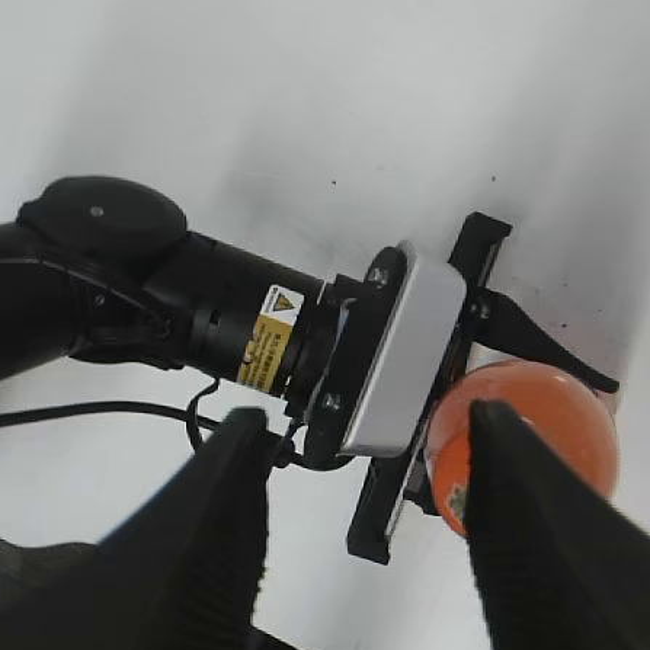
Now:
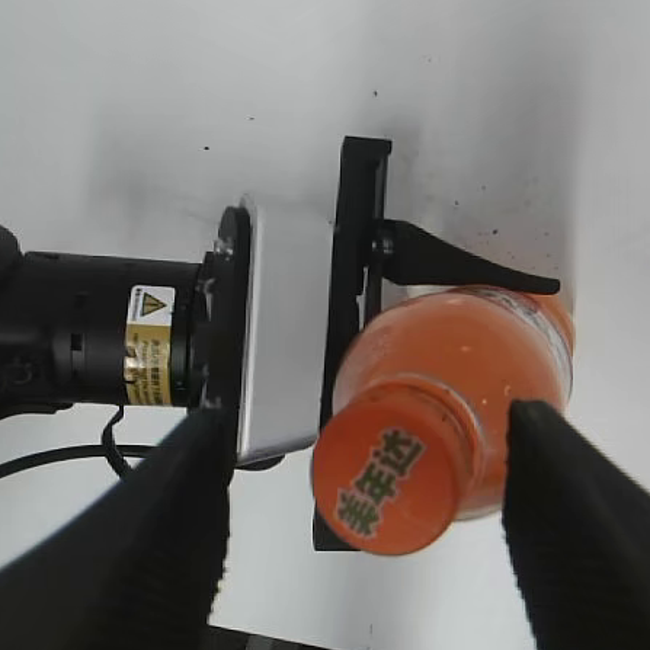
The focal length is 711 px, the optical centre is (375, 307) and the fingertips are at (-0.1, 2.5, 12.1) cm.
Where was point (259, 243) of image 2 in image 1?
[410, 283]
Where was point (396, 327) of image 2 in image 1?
[498, 381]
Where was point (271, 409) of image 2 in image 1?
[379, 416]
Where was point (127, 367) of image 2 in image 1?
[248, 349]
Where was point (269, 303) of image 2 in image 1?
[403, 330]
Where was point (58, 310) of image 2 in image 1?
[209, 286]
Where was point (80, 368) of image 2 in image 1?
[211, 339]
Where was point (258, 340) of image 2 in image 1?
[385, 360]
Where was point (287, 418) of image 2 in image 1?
[389, 426]
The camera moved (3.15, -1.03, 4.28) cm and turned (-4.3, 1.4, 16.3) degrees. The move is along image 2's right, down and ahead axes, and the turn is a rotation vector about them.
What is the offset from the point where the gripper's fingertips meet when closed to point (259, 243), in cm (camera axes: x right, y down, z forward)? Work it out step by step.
In image 1: (410, 283)
Lens distortion: small
Corrected for the turn = (410, 283) rotated by (4.3, -1.4, -16.3) degrees = (377, 224)
Parallax in x = 377 - 259 = 118 px
Pixels from centre = 377 - 375 = 2 px
Depth = (focal length × move right - pixels from centre × move ahead) / parallax = (711 × 3.15 - 2 × 4.28) / 118 = (2239.65 - 8.56) / 118 = 2231.09 / 118 = 18.9 cm
Right of the camera = (x - centre x) × depth / focal length = (259 - 375) × 18.9 / 711 = -3.1 cm
Down from the camera = (y - centre y) × depth / focal length = (243 - 307) × 18.9 / 711 = -1.7 cm
From the fingertips = (right, down, depth) - fingertips = (-3.1, -1.7, 18.9) - (-0.1, 2.5, 12.1) = (-3.0, -4.2, 6.8) cm
Between the fingers? no
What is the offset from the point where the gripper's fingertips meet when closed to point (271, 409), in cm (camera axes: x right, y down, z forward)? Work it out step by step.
In image 1: (379, 416)
Lens distortion: small
Corrected for the turn = (379, 416) rotated by (4.3, -1.4, -16.3) degrees = (385, 360)
Parallax in x = 385 - 271 = 114 px
Pixels from centre = 385 - 375 = 10 px
Depth = (focal length × move right - pixels from centre × move ahead) / parallax = (711 × 3.15 - 10 × 4.28) / 114 = (2239.65 - 42.8) / 114 = 2196.85 / 114 = 19.3 cm
Right of the camera = (x - centre x) × depth / focal length = (271 - 375) × 19.3 / 711 = -2.8 cm
Down from the camera = (y - centre y) × depth / focal length = (409 - 307) × 19.3 / 711 = 2.8 cm
From the fingertips = (right, down, depth) - fingertips = (-2.8, 2.8, 19.3) - (-0.1, 2.5, 12.1) = (-2.7, 0.3, 7.2) cm
Between the fingers? no
